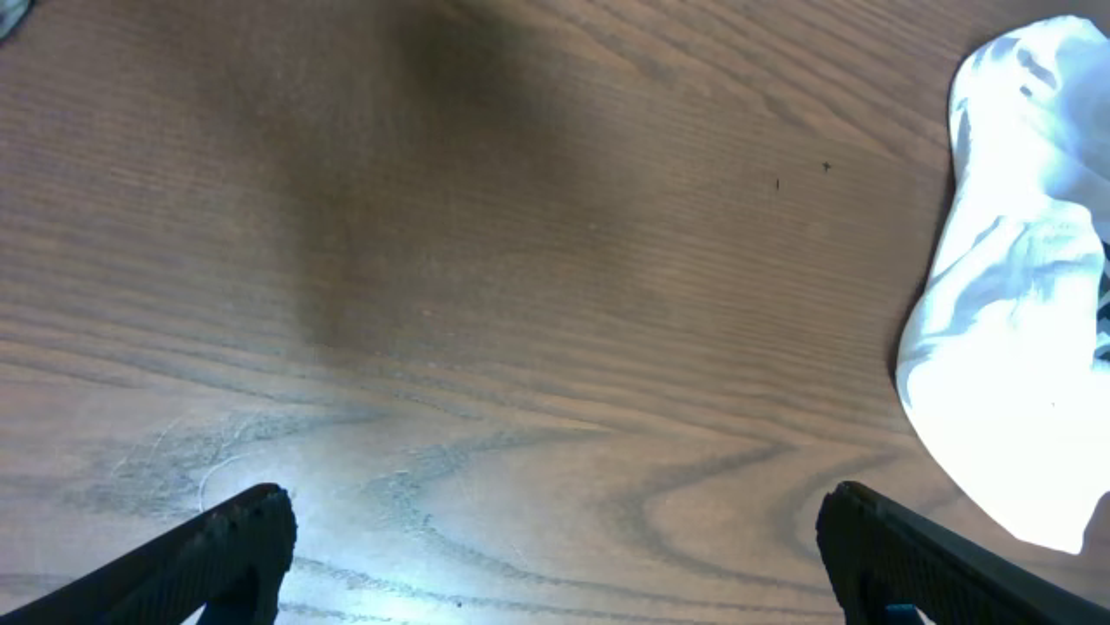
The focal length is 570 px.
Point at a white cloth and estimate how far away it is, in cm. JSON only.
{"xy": [1003, 370], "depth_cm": 35.9}
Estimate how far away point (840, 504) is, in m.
0.091
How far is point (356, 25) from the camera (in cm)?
24.1
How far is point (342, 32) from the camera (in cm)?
23.9
